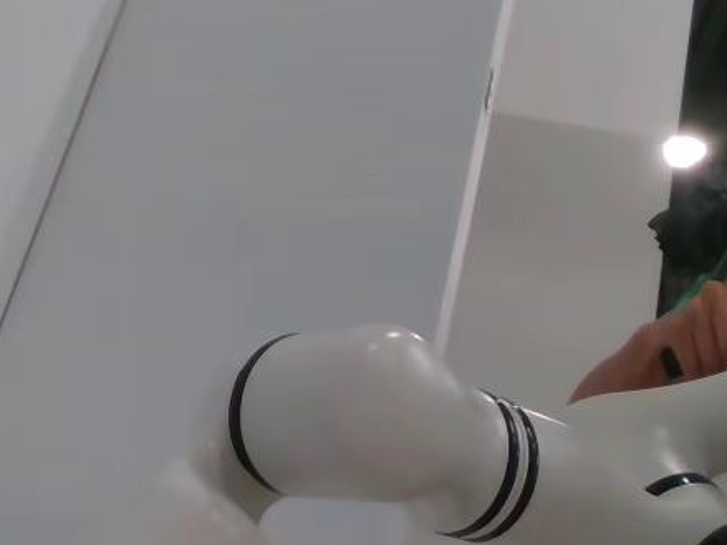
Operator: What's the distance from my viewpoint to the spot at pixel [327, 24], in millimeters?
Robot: The spot at pixel [327, 24] sits about 994mm away.
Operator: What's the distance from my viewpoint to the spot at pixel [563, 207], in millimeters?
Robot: The spot at pixel [563, 207] sits about 2127mm away.
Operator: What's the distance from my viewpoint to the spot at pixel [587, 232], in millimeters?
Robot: The spot at pixel [587, 232] sits about 2100mm away.
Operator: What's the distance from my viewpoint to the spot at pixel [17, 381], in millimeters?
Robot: The spot at pixel [17, 381] sits about 867mm away.
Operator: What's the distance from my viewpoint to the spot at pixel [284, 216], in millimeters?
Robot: The spot at pixel [284, 216] sits about 914mm away.
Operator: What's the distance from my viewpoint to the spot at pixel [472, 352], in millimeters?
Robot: The spot at pixel [472, 352] sits about 2010mm away.
